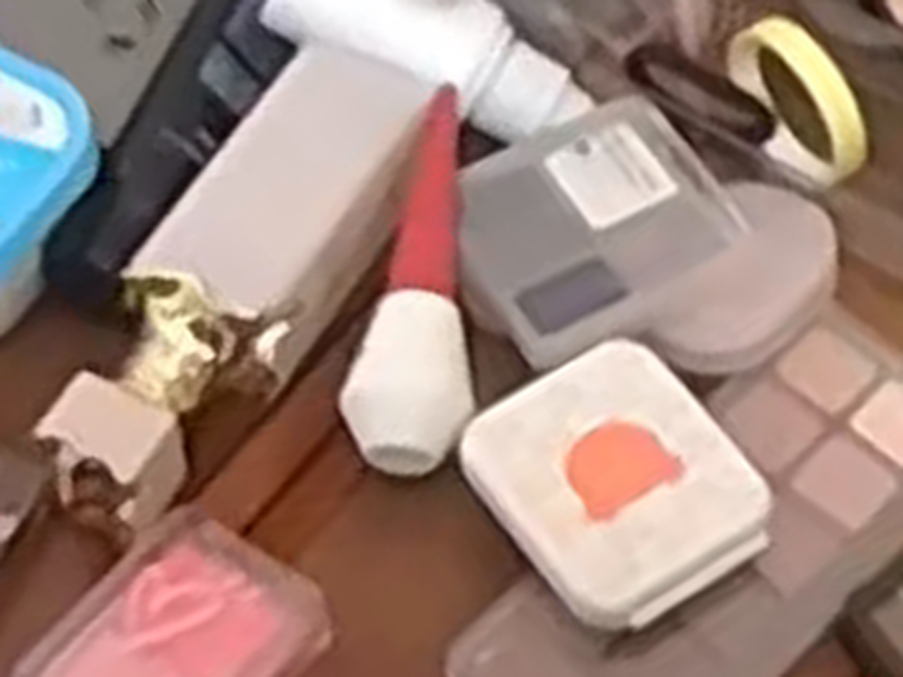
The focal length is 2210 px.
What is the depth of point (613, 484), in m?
0.472
